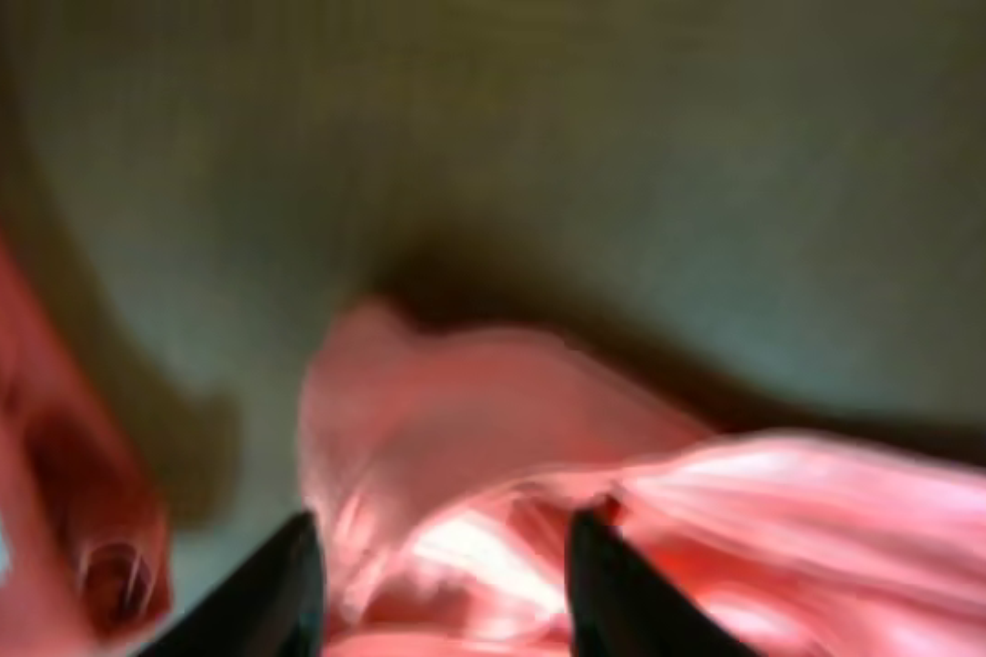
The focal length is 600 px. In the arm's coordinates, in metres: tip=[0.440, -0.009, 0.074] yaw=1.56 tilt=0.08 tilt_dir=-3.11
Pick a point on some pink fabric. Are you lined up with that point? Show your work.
Pink fabric: at (846, 548)
Where the gripper would land: (447, 343)
Error right in the image ≈ 0.131 m
Error up in the image ≈ -0.068 m
Image right, in the arm's axes = (cos(yaw), sin(yaw)) = (cos(1.56), sin(1.56)) = (0.011, 1.000)
Image up, in the arm's axes = (-sin(yaw), cos(yaw)) = (-1.000, 0.011)
Move = error right · image right + error up · image up = 0.131 · (0.011, 1.000) + (-0.068) · (-1.000, 0.011) = (0.069, 0.130) m
New position = tip + move = (0.440, -0.009) + (0.069, 0.130) = (0.509, 0.121) m
Distance to move = √(0.069² + 0.130²) = 0.147 m
Lined up (within 0.02 m)? 0.147 ≥ 0.02, so no
